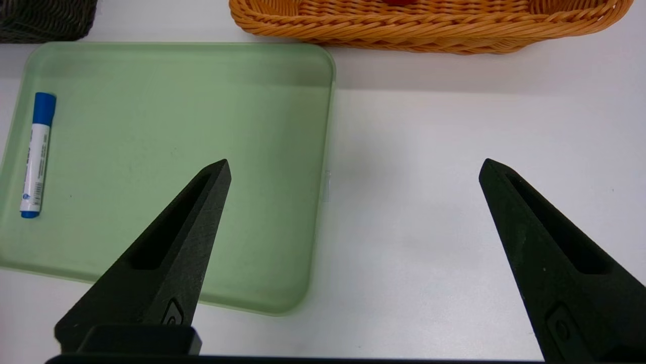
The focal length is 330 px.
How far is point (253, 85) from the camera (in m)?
0.351
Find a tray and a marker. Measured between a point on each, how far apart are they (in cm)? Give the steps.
Tray: pixel (177, 101), depth ≈ 36.4 cm
Marker: pixel (35, 154), depth ≈ 36.7 cm
Gap across the image ≈ 17.3 cm
Depth gap = 36.7 - 36.4 = 0.3 cm
Total distance = √(gap across the image² + depth gap²) = √(17.3² + 0.3²) = 17.3 cm
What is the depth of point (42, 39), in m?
0.394
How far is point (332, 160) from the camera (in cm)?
32.5
